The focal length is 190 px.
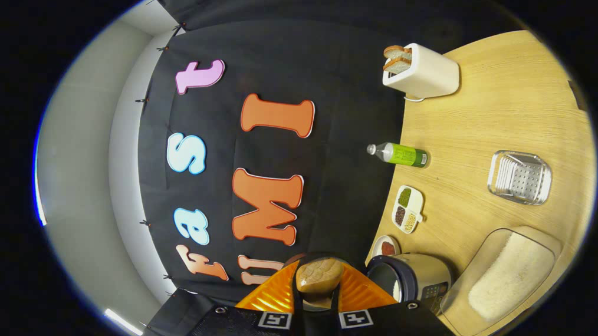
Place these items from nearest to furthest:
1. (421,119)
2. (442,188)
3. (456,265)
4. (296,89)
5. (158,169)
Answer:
(456,265), (442,188), (421,119), (296,89), (158,169)

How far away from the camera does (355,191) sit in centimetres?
77.3

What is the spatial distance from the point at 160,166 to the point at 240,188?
0.48 m

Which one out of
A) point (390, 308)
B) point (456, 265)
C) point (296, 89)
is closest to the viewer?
point (390, 308)

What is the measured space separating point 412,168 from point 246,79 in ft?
2.49

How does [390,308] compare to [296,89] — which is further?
[296,89]

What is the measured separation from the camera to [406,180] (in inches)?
24.33

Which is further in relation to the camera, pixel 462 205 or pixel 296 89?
pixel 296 89

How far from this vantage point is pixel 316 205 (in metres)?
0.79

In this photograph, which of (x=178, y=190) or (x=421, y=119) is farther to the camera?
(x=178, y=190)

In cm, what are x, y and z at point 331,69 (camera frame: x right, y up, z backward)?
(12.2, 45.5, -66.7)

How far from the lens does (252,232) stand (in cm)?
82.5

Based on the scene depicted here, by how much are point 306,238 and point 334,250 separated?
0.16 m

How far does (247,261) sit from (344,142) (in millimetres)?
833

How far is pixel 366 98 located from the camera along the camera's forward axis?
2.257 feet

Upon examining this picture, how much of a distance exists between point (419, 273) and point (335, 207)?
0.55m

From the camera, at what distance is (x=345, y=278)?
10.3 centimetres

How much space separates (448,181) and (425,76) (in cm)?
30.7

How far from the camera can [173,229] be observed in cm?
85.4

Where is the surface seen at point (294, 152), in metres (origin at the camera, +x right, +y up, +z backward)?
(-0.018, 0.070, -0.749)

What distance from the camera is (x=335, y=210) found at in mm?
794

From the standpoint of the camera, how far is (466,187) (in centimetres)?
30.5

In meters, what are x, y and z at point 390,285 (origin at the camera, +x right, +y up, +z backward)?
(0.248, -0.369, -0.386)
